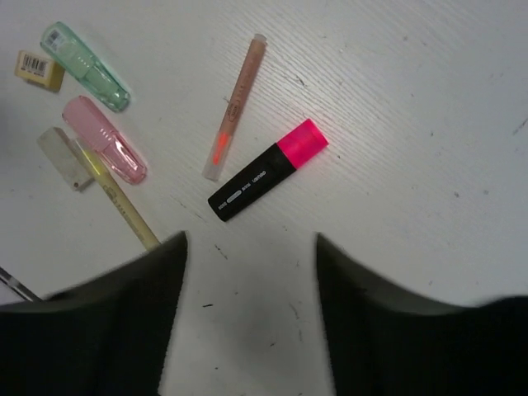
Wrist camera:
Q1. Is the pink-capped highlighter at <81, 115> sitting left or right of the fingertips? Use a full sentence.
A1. In the photo, the pink-capped highlighter at <81, 115> is found to the left of the gripper.

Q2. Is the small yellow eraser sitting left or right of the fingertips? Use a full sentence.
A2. In the photo, the small yellow eraser is found to the left of the gripper.

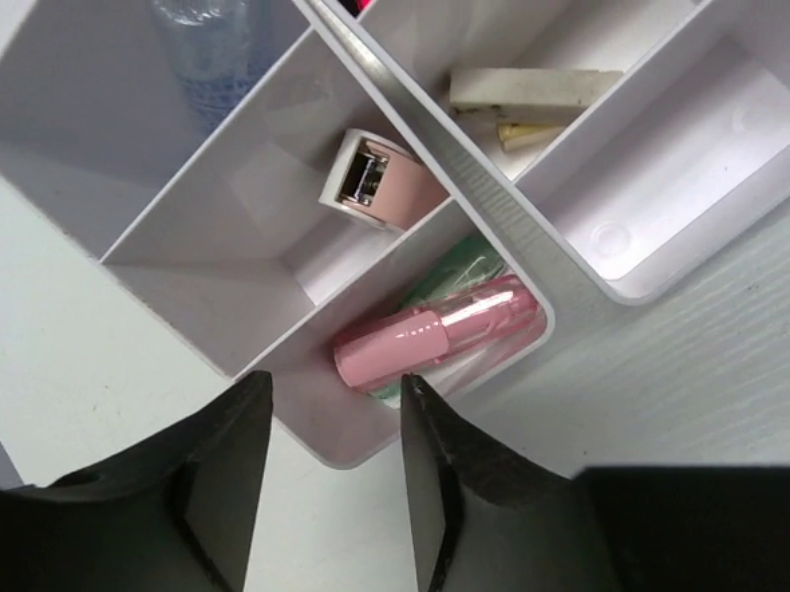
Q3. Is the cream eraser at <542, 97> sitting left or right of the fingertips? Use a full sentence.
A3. In the photo, the cream eraser at <542, 97> is found to the right of the gripper.

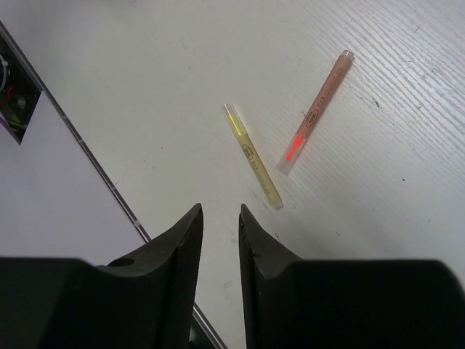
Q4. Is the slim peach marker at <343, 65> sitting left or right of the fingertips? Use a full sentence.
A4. In the photo, the slim peach marker is found to the right of the gripper.

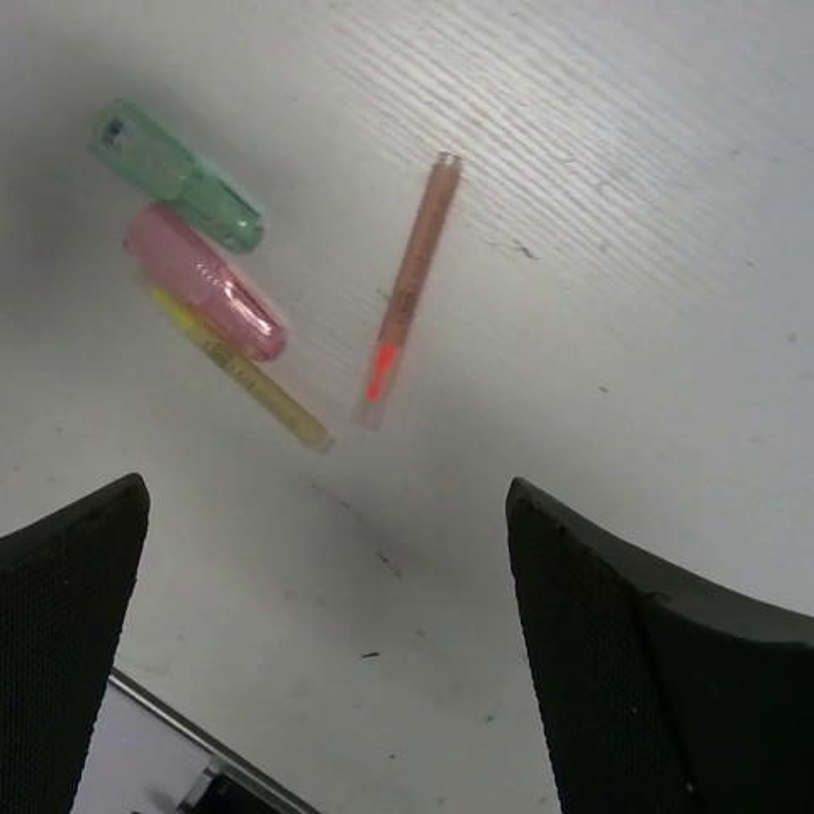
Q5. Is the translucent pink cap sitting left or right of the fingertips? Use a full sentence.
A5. In the photo, the translucent pink cap is found to the left of the gripper.

